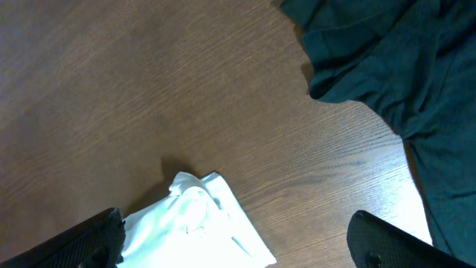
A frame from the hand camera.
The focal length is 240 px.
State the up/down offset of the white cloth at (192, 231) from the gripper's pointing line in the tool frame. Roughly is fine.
Down 17cm.

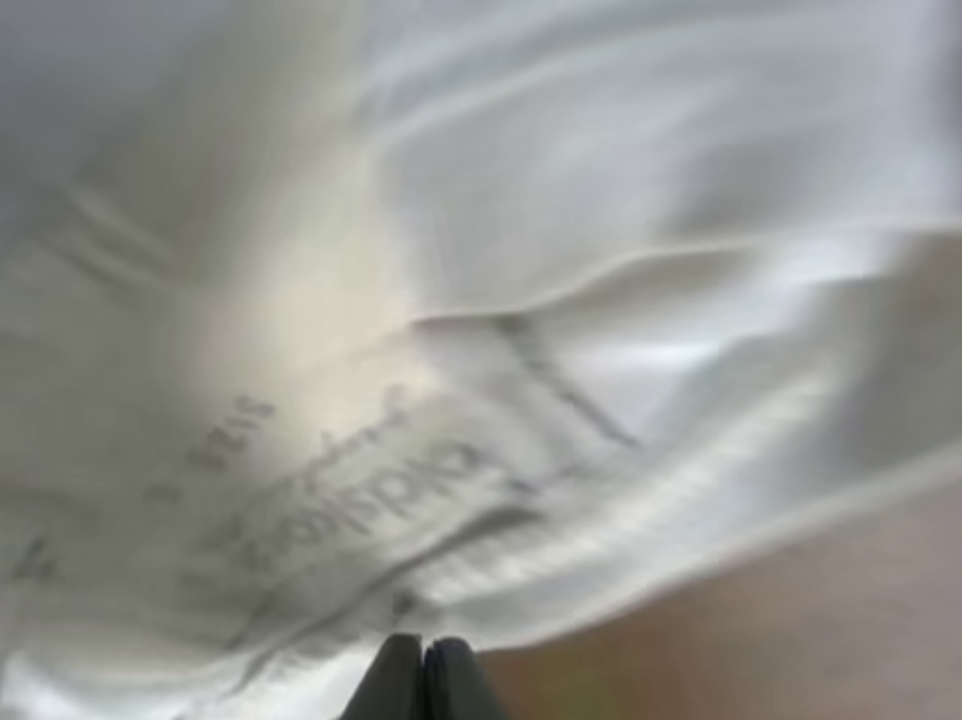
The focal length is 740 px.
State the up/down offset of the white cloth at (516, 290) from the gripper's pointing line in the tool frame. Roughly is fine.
Up 4cm.

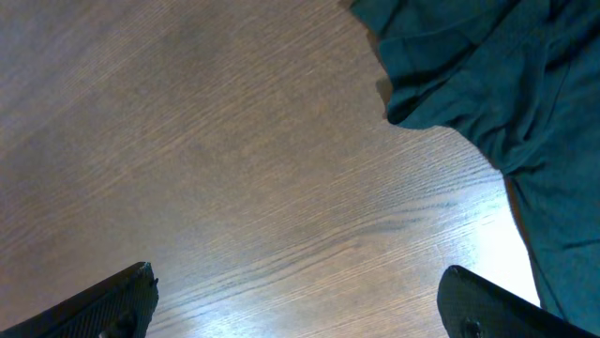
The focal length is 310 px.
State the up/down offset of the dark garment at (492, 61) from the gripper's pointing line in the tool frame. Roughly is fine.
Up 5cm.

